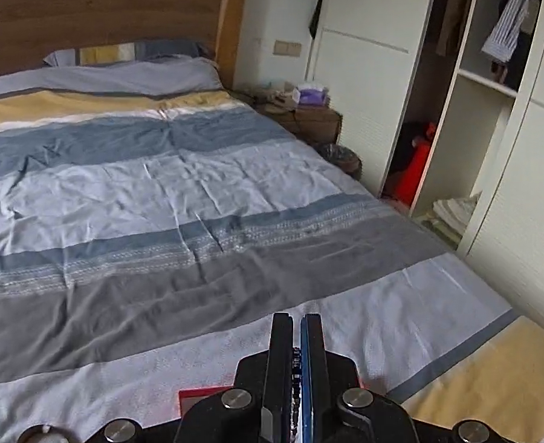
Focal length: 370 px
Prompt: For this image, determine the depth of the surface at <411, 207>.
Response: 1.659 metres.

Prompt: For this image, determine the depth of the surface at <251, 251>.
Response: 0.640 metres.

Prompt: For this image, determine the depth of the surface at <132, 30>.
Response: 1.474 metres.

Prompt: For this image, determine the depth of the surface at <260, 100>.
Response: 1.839 metres.

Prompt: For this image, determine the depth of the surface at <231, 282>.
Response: 0.564 metres.

